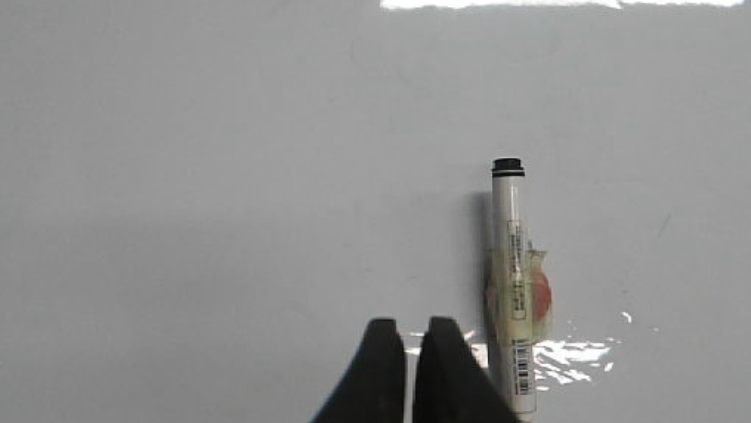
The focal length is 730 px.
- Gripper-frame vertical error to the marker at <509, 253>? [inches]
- 3in down.
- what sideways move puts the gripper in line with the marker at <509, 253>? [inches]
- 2in right.
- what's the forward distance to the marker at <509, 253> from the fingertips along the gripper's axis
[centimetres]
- 20cm.
